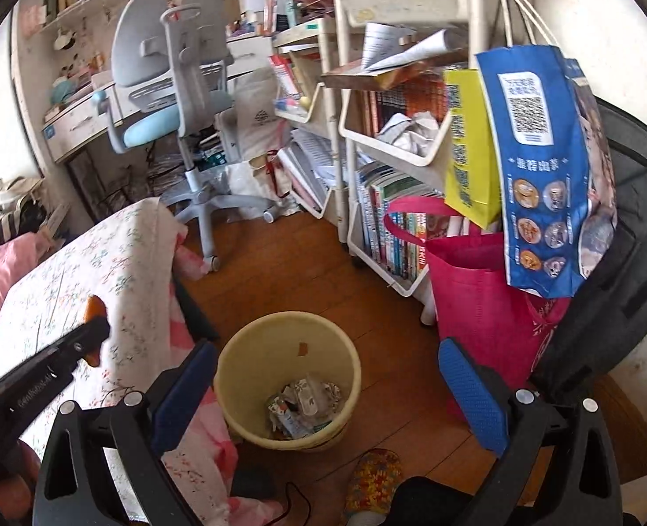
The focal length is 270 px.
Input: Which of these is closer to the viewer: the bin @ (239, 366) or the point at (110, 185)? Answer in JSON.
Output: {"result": "bin @ (239, 366)"}
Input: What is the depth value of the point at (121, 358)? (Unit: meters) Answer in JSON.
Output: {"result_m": 0.19}
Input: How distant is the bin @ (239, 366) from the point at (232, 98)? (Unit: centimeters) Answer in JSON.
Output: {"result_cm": 81}
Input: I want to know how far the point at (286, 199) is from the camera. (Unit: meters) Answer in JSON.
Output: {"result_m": 1.06}
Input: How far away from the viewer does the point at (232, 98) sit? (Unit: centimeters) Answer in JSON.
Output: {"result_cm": 75}
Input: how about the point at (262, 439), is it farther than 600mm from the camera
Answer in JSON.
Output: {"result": false}
